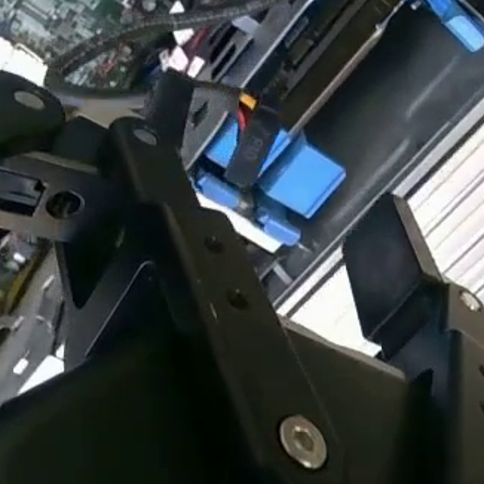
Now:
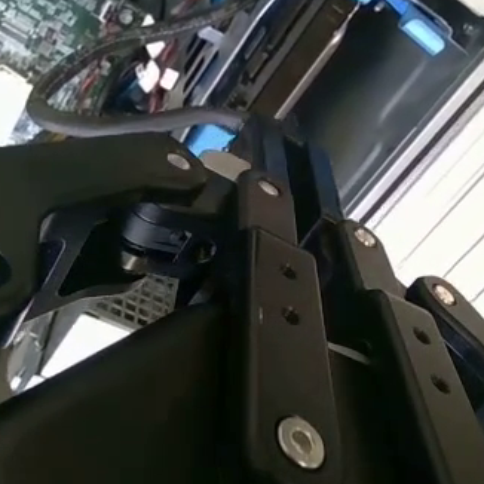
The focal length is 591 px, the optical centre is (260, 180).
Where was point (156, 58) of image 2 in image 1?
[184, 45]
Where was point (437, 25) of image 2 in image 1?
[478, 24]
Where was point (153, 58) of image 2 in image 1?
[180, 45]
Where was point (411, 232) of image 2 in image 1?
hidden
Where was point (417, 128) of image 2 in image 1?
[451, 122]
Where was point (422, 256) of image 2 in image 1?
hidden
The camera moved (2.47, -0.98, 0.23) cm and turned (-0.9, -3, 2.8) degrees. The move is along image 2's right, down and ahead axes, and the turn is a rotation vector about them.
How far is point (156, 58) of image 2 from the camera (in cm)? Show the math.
Same point in image 1: (184, 45)
Lens distortion: small
Corrected for the turn = (184, 45) rotated by (0.9, 3, -2.8) degrees = (208, 39)
Shift in x = 208 - 156 = 52 px
Pixels from centre = 208 - 260 = -52 px
Depth = (focal length * move right - pixels from centre * move ahead) / shift = (591 * 2.47 - (-52) * 0.23) / 52 = (1459.77 - (-11.96)) / 52 = 1471.73 / 52 = 28.3 cm
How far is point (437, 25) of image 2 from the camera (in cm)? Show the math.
Same point in image 1: (478, 24)
Lens distortion: small
Corrected for the turn = (478, 24) rotated by (0.9, 3, -2.8) degrees = (507, -1)
Shift in x = 507 - 437 = 70 px
Pixels from centre = 507 - 260 = 247 px
Depth = (focal length * move right - pixels from centre * move ahead) / shift = (591 * 2.47 - 247 * 0.23) / 70 = (1459.77 - 56.81) / 70 = 1402.96 / 70 = 20.0 cm
